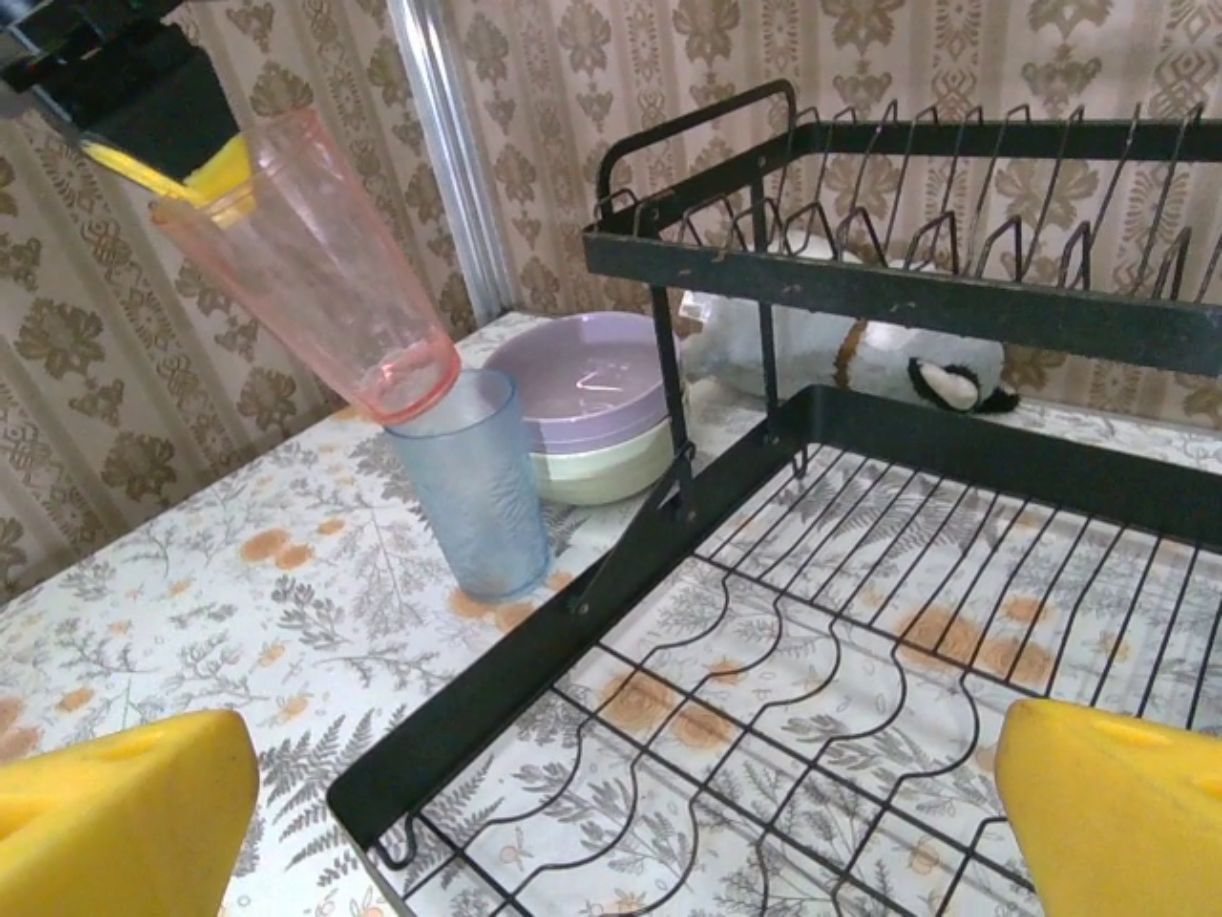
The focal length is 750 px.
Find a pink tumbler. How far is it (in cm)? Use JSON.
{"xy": [294, 243], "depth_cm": 32.0}
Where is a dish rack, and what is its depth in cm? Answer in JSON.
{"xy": [745, 721], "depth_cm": 39.5}
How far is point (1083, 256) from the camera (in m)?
0.542
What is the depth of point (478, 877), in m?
0.347
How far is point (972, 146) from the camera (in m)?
0.379
